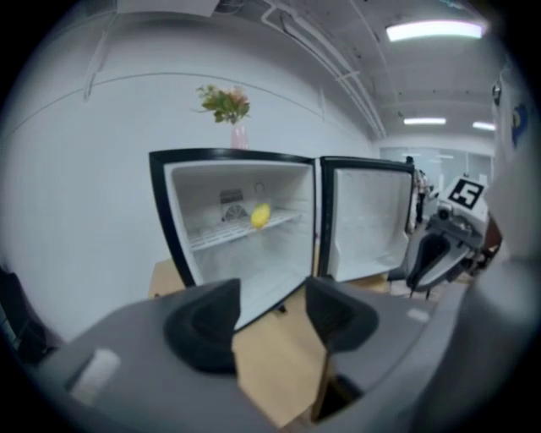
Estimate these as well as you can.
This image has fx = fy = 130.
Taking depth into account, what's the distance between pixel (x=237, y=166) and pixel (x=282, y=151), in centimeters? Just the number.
115.2
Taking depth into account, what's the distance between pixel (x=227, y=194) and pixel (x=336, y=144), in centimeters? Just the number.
229.7
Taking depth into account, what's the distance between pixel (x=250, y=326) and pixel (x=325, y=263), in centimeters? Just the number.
33.2
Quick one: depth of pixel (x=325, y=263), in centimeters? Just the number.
42.8
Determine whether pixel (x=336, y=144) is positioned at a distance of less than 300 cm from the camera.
yes
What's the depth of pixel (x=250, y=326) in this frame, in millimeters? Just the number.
333
